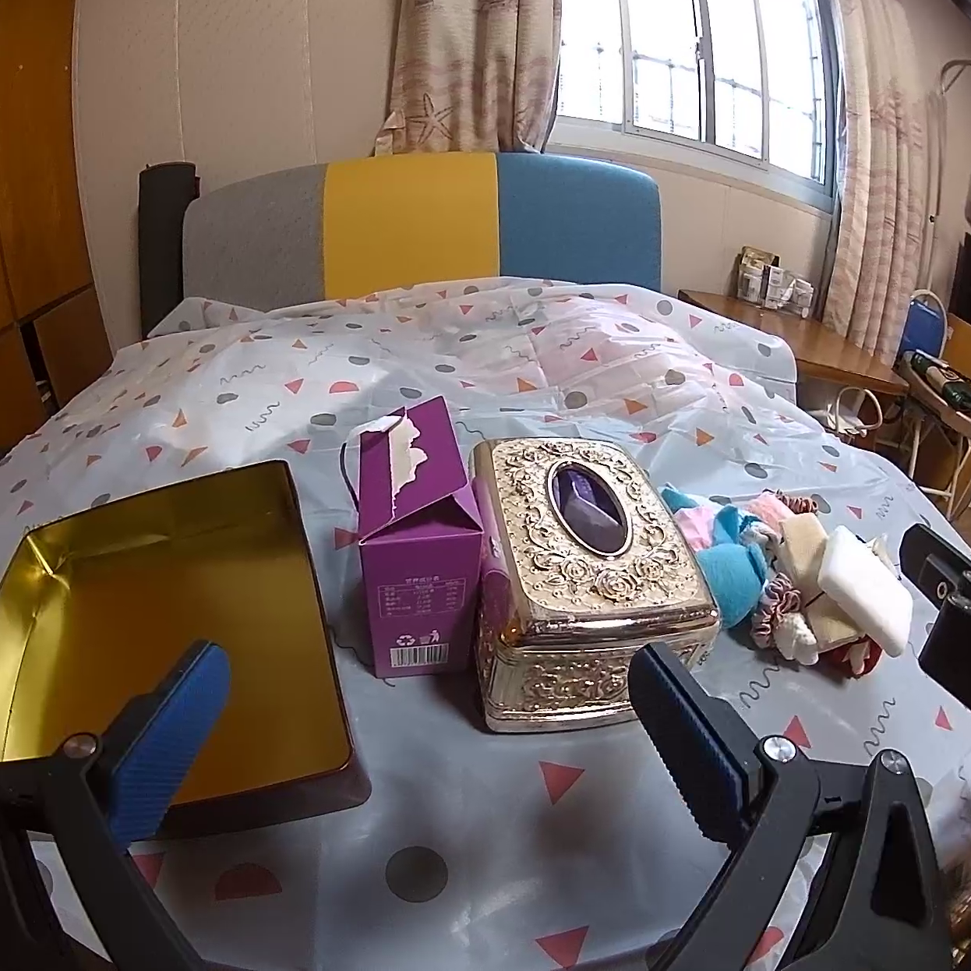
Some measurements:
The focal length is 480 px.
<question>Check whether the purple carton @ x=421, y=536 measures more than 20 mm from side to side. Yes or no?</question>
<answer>Yes.</answer>
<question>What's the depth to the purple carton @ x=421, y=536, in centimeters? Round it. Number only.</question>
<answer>22</answer>
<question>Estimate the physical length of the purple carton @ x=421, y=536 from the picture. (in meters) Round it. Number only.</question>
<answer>0.16</answer>
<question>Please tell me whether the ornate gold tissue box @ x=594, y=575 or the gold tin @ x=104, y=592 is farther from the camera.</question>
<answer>gold tin</answer>
